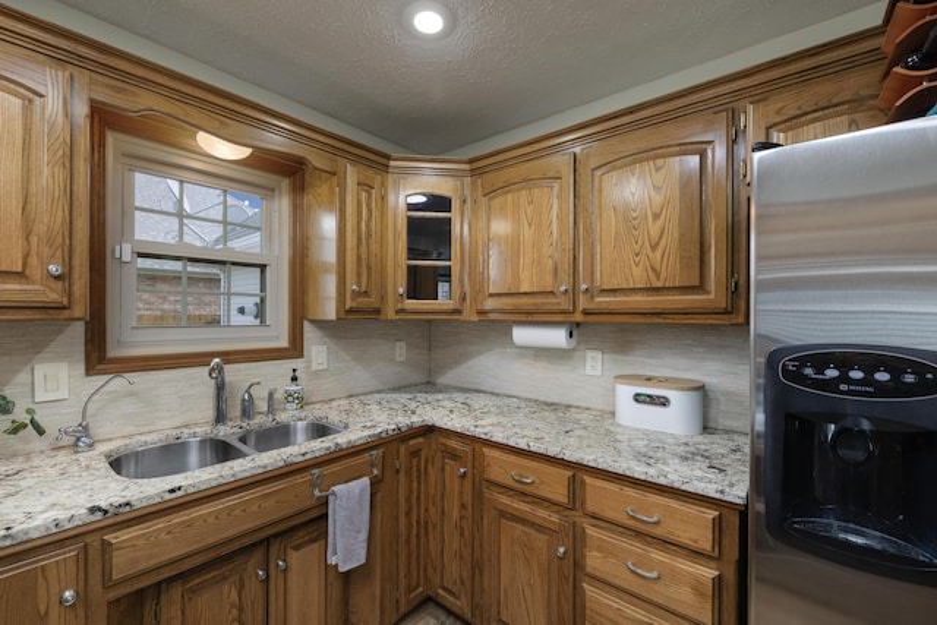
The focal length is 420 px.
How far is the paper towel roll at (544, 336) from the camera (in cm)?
201.5
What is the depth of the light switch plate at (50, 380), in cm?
140.1
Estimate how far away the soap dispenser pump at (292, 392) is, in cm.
197.8
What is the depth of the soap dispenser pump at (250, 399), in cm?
181.3
